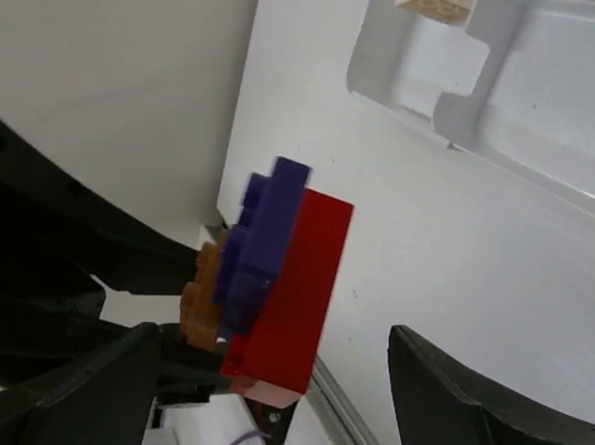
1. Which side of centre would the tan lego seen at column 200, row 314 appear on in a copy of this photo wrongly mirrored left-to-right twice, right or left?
left
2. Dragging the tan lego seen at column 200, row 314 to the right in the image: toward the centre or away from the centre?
toward the centre
